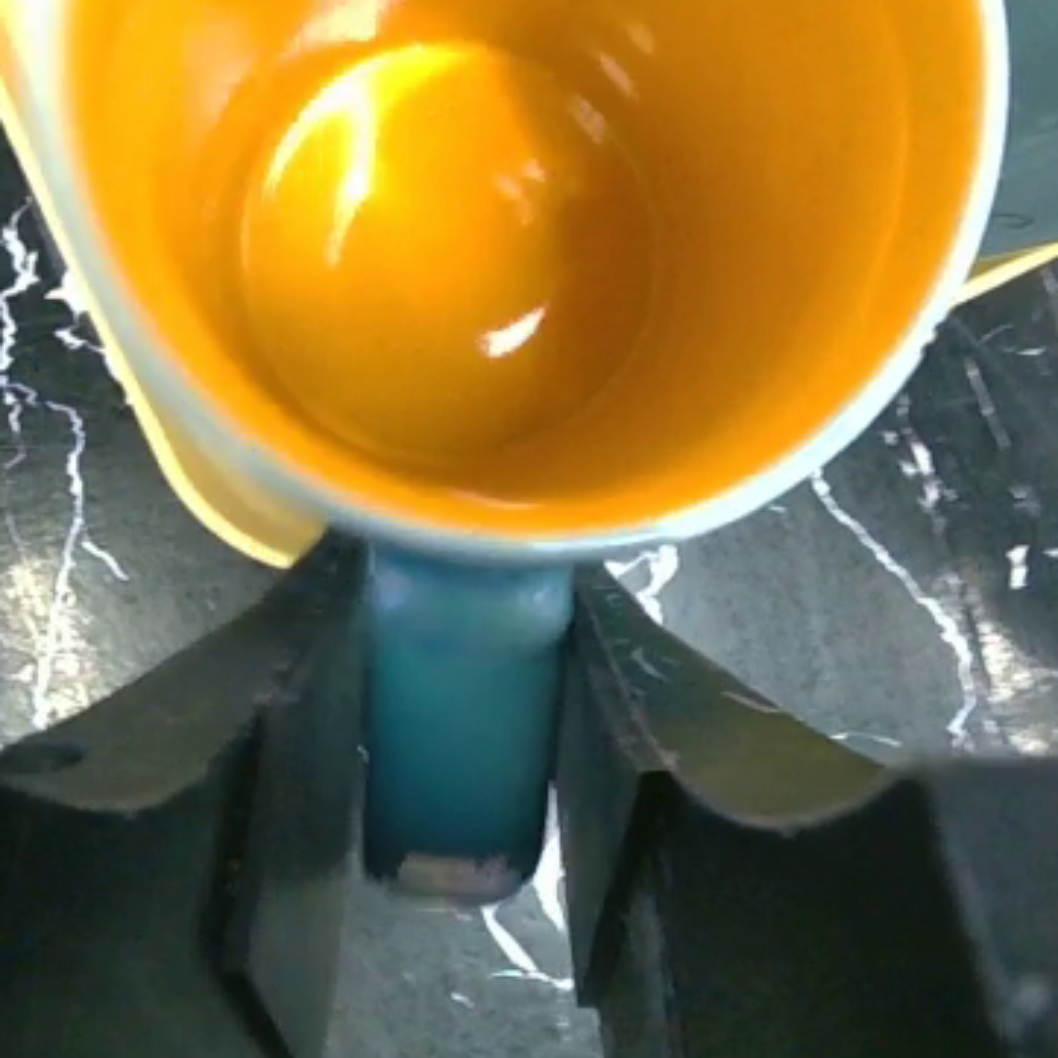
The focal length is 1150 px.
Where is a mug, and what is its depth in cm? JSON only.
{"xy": [511, 74], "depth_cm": 14.7}
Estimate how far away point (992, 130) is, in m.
0.095
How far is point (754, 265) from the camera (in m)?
0.125
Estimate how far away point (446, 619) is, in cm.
11.4
